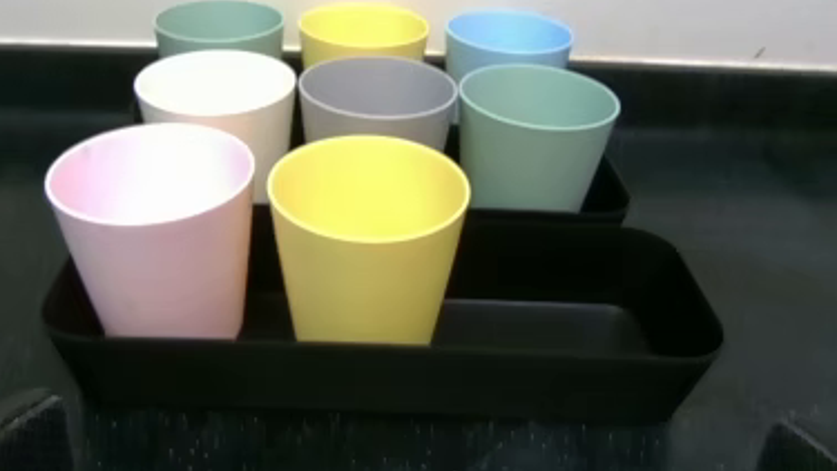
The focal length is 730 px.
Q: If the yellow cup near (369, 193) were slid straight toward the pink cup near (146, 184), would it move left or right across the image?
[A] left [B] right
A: [A]
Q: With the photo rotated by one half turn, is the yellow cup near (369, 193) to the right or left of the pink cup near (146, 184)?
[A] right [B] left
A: [B]
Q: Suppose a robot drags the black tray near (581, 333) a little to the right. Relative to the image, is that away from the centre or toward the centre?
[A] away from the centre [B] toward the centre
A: [A]
